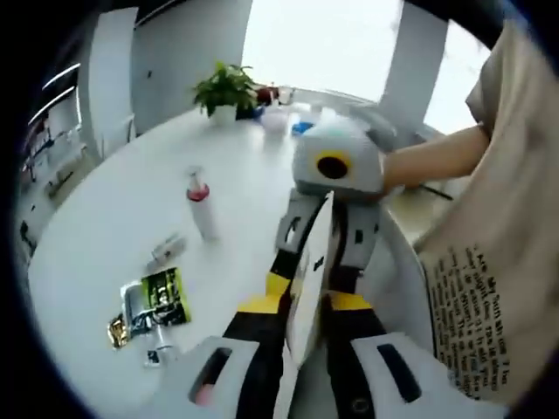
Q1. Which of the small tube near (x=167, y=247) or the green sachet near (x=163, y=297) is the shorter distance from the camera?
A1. The green sachet

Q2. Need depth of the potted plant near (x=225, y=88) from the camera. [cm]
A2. 72.2cm

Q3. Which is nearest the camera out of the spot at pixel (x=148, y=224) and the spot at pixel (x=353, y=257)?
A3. The spot at pixel (x=353, y=257)

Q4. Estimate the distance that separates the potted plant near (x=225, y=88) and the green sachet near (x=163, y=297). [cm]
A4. 92.8cm

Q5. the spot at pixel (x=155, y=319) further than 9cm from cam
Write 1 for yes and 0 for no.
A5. 1

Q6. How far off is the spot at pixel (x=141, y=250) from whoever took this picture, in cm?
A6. 30.7cm

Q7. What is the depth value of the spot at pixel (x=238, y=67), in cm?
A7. 73.0cm

